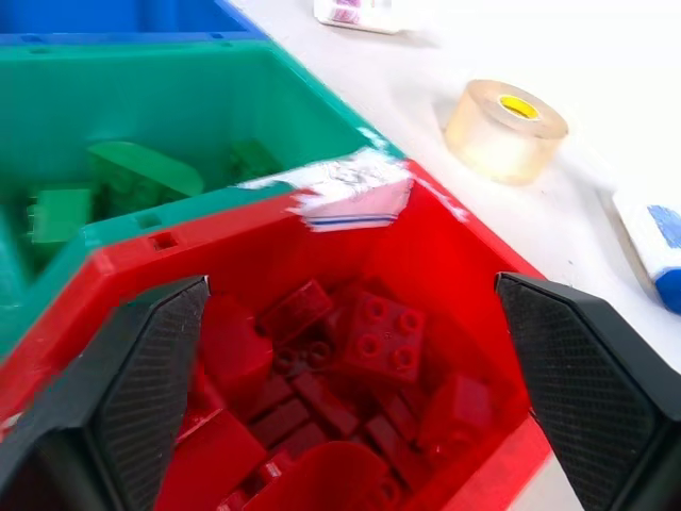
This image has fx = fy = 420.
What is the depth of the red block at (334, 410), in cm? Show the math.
Real span ~ 3.0 cm
Endpoints: (300, 376), (354, 430)
Span in pixels = sqrt((354 - 300)**2 + (430 - 376)**2) = 76 px
Depth = focal length * real span / span in pixels = 420 * 3.0 / 76 = 16.6 cm
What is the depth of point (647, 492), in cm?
5.8
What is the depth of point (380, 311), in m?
0.183
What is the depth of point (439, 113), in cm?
44.3
